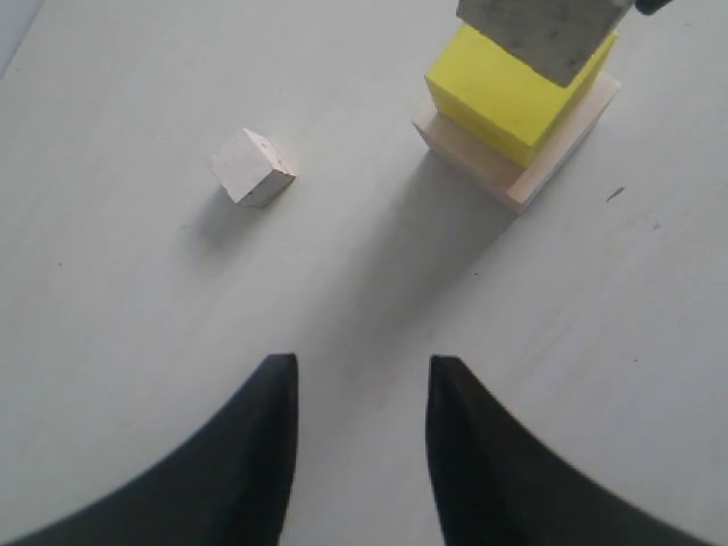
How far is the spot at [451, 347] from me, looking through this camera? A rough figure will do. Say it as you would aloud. sixteen inches
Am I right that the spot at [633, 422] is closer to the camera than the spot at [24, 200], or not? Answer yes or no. yes
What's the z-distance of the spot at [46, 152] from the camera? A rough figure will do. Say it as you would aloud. nineteen inches
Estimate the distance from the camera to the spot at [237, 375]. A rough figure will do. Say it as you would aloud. seventeen inches
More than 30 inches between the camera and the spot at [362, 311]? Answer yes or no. no
